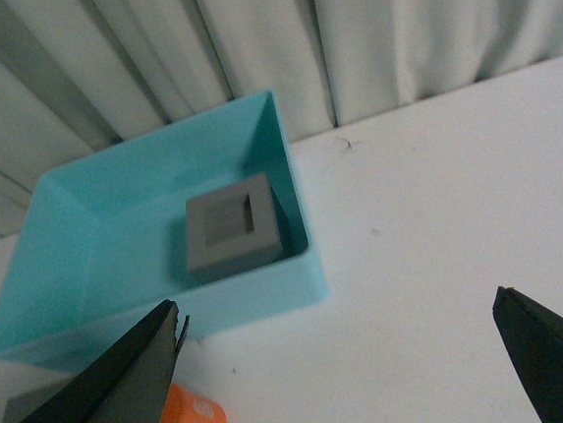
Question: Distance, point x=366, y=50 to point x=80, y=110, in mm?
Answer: Taking depth into account, point x=366, y=50 and point x=80, y=110 are 343 mm apart.

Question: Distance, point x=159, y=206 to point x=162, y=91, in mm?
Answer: Taking depth into account, point x=159, y=206 and point x=162, y=91 are 161 mm apart.

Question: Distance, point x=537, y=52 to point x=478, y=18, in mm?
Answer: Taking depth into account, point x=537, y=52 and point x=478, y=18 are 103 mm apart.

